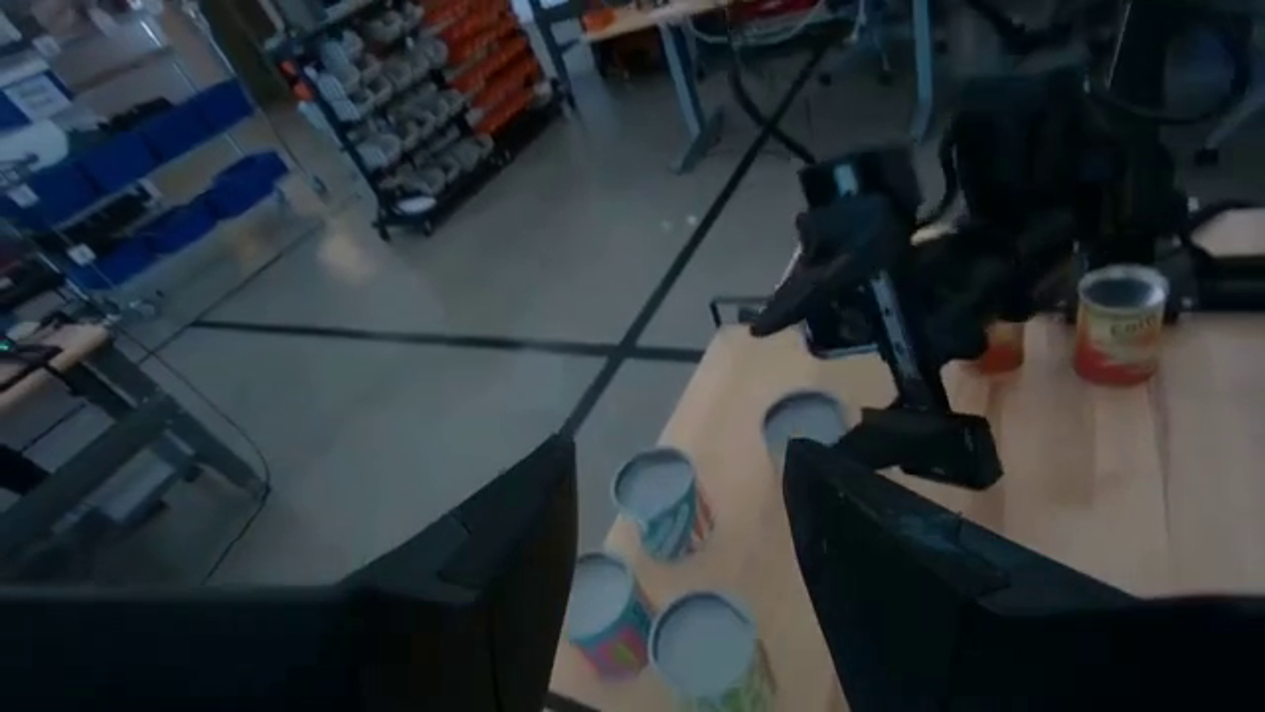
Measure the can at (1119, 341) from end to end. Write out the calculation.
Physical size ≈ 11.8 cm
Endpoints: (1117, 385), (1124, 265)
Apparent size = √((1124 - 1117)² + (385 - 265)²) = 120 px
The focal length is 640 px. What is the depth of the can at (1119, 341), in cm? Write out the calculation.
Distance from the camera = focal length · physical size / apparent size = 640 · 11.8 / 120 = 62.9 cm
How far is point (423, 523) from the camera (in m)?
2.130
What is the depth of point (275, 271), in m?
4.636
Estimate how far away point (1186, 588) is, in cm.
48.2
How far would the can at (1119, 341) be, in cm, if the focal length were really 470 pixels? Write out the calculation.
Distance from the camera = focal length · physical size / apparent size = 470 · 11.8 / 120 = 46.2 cm
